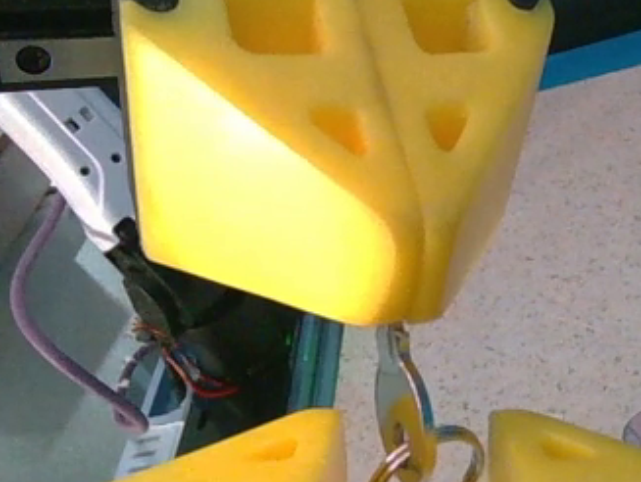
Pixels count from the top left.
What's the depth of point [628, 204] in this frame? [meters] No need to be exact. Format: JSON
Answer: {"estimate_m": 0.52}
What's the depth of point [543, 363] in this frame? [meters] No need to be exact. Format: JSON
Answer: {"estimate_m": 0.46}
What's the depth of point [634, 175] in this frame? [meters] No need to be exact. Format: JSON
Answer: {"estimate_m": 0.54}
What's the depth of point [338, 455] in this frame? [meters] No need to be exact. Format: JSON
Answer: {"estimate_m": 0.09}
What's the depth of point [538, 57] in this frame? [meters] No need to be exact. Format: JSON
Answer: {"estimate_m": 0.09}
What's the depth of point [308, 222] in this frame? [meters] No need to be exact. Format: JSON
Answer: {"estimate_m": 0.08}
